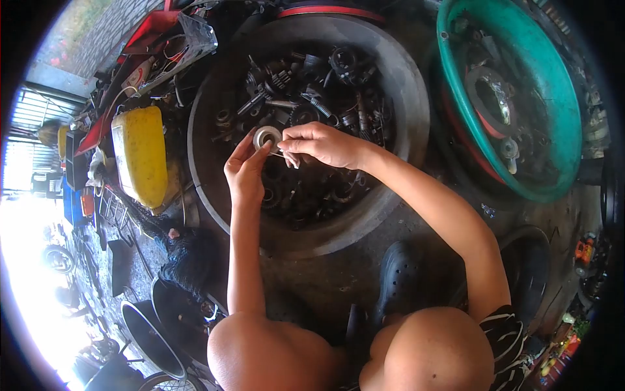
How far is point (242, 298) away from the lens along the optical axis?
0.879 ft

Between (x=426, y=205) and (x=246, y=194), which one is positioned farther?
(x=246, y=194)

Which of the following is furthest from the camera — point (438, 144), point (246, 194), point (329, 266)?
point (329, 266)

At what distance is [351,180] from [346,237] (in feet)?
0.467

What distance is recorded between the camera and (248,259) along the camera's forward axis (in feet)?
0.920

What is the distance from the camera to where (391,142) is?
1.226 feet

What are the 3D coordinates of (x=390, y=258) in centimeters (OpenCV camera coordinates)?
(17.9, 14.3, 41.1)

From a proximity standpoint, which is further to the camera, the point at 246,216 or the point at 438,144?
the point at 438,144

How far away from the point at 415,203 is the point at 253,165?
0.233m

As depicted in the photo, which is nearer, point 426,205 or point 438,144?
point 426,205

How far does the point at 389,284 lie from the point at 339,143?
0.334m

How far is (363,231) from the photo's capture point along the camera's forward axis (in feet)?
0.922

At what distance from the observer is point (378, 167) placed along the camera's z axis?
0.766 ft

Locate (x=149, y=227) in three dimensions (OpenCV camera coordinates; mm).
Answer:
(-518, 104, 482)

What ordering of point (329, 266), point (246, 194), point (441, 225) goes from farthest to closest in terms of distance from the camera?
point (329, 266)
point (246, 194)
point (441, 225)

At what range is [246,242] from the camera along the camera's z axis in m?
0.280

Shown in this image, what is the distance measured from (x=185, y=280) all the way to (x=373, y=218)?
44.3 cm

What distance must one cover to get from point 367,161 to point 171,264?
516 millimetres

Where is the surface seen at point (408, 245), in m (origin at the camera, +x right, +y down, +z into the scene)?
(0.218, 0.113, 0.399)

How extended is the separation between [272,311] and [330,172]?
1.162ft

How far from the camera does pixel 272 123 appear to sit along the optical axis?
1.264ft

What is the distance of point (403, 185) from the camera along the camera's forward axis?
0.750 ft

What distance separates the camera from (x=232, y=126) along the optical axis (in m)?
0.385
